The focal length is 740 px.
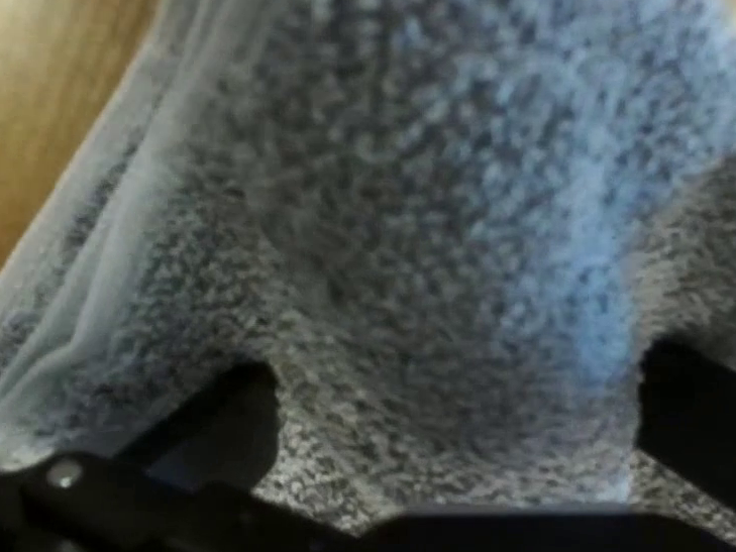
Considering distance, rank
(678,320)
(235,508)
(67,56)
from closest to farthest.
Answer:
(235,508) → (67,56) → (678,320)

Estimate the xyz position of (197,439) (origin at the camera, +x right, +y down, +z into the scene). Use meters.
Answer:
(-0.026, 0.024, 0.109)

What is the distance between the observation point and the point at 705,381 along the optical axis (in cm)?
14.0

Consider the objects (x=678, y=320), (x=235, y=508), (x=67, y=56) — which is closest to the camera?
(x=235, y=508)

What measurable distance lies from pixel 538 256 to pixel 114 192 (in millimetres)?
73

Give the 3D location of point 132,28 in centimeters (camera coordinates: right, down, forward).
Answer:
(-3.7, -3.9, 11.4)

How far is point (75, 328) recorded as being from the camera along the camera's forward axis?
0.13 meters

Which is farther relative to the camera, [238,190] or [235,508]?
[238,190]

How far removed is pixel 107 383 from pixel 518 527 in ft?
0.24

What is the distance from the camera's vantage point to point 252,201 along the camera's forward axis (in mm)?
122

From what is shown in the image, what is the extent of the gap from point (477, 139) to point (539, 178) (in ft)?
0.04

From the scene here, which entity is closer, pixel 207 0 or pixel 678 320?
pixel 207 0

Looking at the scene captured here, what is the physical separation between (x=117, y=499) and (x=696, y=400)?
0.339 feet

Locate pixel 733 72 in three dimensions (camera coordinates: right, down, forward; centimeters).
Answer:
(5.7, -3.2, 12.1)

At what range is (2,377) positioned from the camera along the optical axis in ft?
0.44

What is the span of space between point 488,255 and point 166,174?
5.5 cm

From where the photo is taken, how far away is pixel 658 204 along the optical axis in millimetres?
131

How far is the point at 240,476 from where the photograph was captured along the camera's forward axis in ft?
0.31

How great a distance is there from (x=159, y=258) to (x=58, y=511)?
0.05 m

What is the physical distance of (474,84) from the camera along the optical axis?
11.2cm

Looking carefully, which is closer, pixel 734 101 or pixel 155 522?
pixel 155 522

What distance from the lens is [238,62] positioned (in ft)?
0.37

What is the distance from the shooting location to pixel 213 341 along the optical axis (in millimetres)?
134
